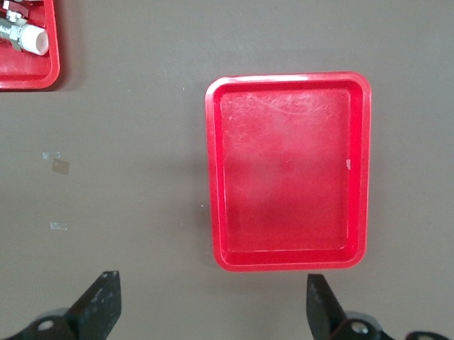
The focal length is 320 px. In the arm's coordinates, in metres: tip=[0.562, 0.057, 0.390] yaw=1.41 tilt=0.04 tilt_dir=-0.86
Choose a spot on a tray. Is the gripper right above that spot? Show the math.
Tray: pixel (289, 135)
Where the gripper would land: (234, 166)
Offset right in the image ≈ 0.094 m
Offset up in the image ≈ 0.053 m
Image right, in the arm's axes = (cos(yaw), sin(yaw)) = (cos(1.41), sin(1.41)) = (0.160, 0.987)
Image up, in the arm's axes = (-sin(yaw), cos(yaw)) = (-0.987, 0.160)
Move = offset right × image right + offset up × image up = 0.094 × (0.160, 0.987) + 0.053 × (-0.987, 0.160) = (-0.037, 0.101) m
New position = tip + move = (0.562, 0.057) + (-0.037, 0.101) = (0.525, 0.158) m
Length of the move = √((-0.037)² + 0.101²) = 0.108 m
Lined up (within 0.02 m)? 0.108 ≥ 0.02, so no
